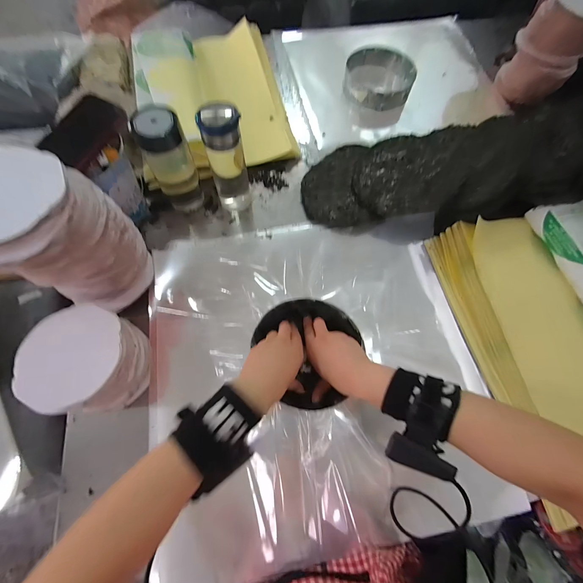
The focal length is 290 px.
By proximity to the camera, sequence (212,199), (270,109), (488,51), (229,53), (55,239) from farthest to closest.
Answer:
1. (488,51)
2. (229,53)
3. (270,109)
4. (212,199)
5. (55,239)

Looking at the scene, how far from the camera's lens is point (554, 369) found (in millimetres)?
501

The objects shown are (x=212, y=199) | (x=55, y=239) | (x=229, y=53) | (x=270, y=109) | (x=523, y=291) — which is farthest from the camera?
(x=229, y=53)

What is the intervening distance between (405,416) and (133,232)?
0.49 metres

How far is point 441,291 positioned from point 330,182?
1.030 feet

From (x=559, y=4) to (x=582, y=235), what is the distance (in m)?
0.50

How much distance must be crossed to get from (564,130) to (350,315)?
554 millimetres

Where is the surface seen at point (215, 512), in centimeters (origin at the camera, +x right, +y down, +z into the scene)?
(-13.8, 39.9, 51.7)

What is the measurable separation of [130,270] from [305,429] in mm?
382

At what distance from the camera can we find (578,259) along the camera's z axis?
0.52 metres

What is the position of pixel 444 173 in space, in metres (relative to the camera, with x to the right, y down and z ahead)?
(0.295, -0.227, 0.550)

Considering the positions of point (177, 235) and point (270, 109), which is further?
point (270, 109)

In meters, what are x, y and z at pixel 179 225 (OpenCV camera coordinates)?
(-0.238, -0.140, 0.606)

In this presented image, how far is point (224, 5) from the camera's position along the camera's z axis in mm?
1909

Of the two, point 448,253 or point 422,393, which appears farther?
point 448,253

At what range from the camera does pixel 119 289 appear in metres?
0.49

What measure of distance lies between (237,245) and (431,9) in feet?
5.84

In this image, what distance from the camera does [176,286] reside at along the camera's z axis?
524 millimetres

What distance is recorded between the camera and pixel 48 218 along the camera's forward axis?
0.999ft

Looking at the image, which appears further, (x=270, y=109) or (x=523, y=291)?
(x=270, y=109)

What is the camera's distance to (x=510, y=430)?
0.928ft

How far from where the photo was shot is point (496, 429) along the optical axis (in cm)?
29.1

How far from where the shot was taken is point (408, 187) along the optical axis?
56.3 cm
